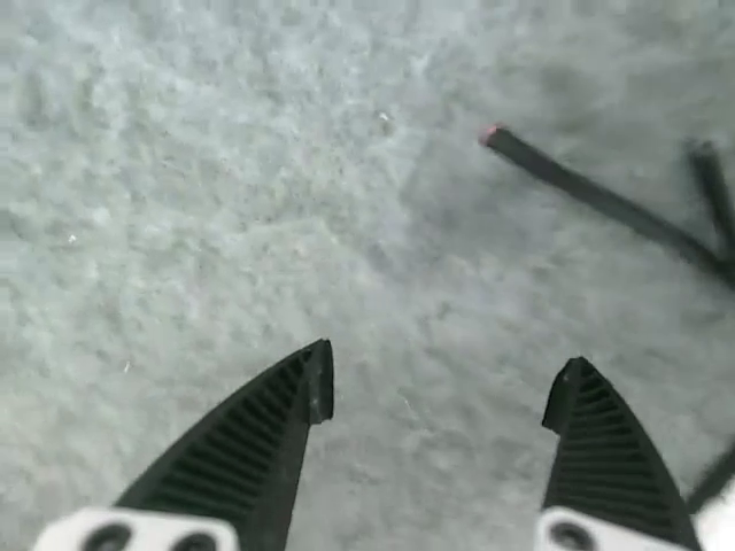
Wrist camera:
- the surface at (702, 439) vs the surface at (97, 183) farther: the surface at (702, 439)
- the surface at (209, 373) range from camera: 0.172 meters
- sensor-to-surface at (204, 145) distance: 0.140 meters
